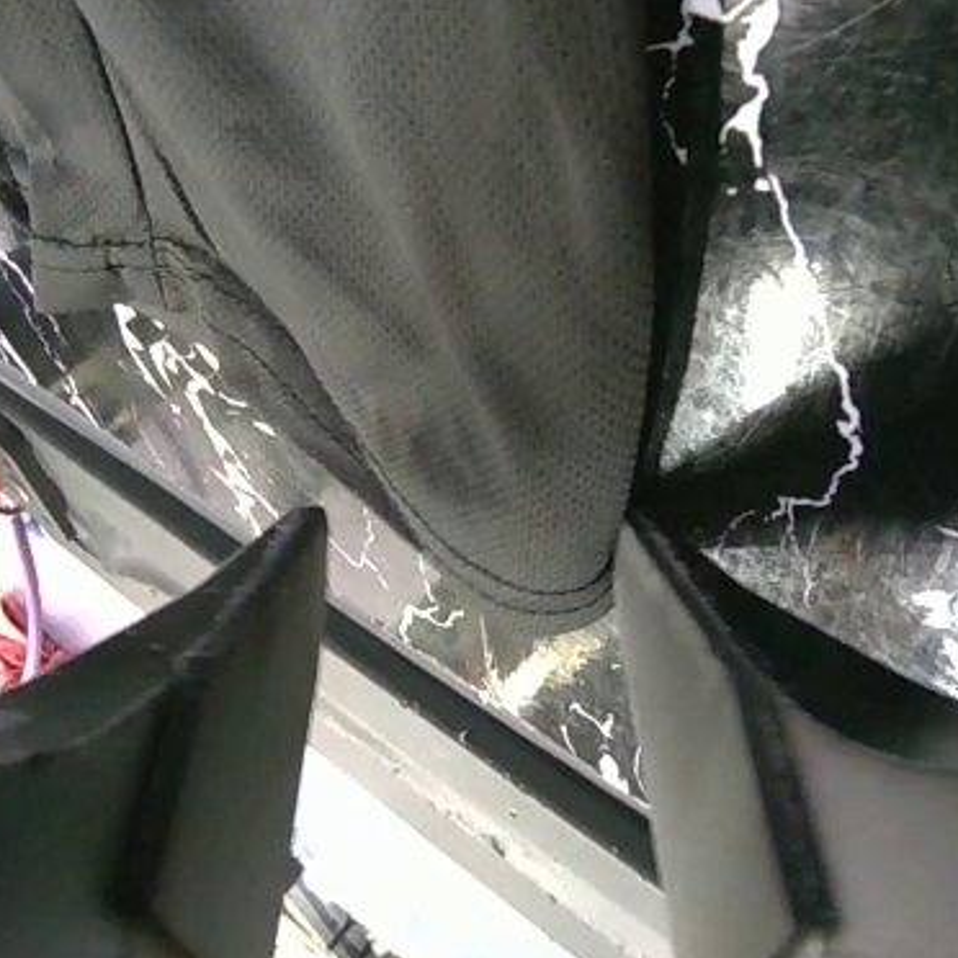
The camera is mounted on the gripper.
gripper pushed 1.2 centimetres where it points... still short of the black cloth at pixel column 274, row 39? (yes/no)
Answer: yes
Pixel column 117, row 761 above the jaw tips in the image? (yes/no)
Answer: no
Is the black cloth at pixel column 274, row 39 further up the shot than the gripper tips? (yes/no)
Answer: yes
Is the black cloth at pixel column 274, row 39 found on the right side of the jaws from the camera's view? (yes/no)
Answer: no
